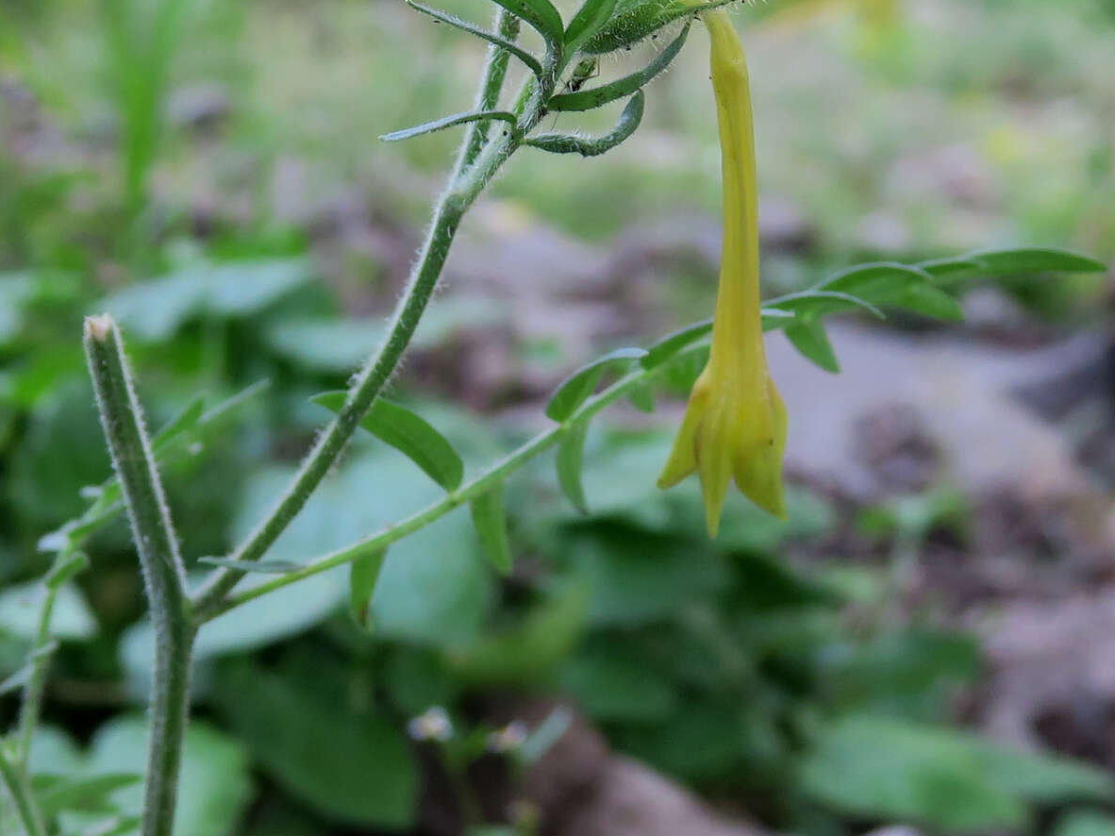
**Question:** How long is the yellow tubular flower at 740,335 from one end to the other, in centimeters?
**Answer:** 4.8

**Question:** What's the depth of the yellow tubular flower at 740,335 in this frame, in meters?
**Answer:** 0.183

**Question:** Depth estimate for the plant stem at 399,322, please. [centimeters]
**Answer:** 17.7

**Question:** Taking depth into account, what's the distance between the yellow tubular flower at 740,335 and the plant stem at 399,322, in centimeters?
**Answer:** 3.2

